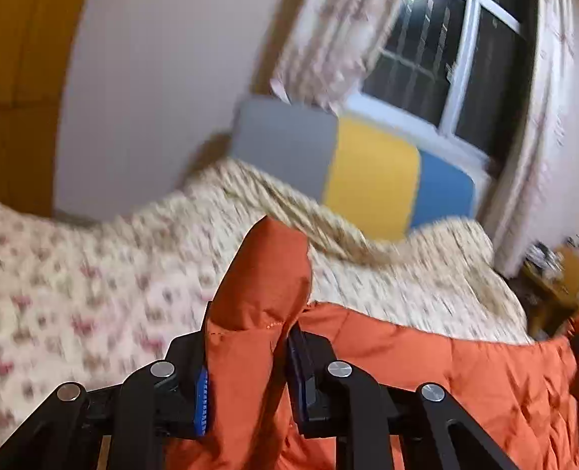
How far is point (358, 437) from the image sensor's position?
0.05 m

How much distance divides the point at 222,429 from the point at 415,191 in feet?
4.20

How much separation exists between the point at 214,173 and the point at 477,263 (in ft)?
3.82

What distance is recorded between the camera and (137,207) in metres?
1.48

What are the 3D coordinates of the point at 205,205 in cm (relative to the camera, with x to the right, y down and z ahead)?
(-22.8, -8.0, 82.7)

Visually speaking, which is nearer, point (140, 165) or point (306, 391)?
point (306, 391)

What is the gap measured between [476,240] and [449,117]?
69.7 centimetres

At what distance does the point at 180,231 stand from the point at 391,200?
84.1 centimetres

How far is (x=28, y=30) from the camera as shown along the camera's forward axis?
0.71 meters

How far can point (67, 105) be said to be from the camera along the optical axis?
1.22 metres

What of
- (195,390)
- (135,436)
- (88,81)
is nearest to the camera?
(135,436)

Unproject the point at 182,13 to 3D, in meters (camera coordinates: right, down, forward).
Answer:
(-0.464, -1.042, 1.115)

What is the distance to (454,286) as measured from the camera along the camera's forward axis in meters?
1.17

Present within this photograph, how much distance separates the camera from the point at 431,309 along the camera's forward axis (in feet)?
2.63

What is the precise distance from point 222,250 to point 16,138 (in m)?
1.15

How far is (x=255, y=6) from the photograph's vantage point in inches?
44.61

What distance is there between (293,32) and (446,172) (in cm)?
88.8

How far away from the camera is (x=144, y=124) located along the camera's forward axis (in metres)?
1.31

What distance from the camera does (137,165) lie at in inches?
54.74

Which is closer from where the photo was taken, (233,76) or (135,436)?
(135,436)

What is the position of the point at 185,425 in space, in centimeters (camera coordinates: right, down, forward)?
(-2.4, 4.6, 6.2)

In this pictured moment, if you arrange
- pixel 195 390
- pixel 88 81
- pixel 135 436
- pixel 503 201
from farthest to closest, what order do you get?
1. pixel 503 201
2. pixel 88 81
3. pixel 195 390
4. pixel 135 436

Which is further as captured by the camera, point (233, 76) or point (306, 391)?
point (233, 76)
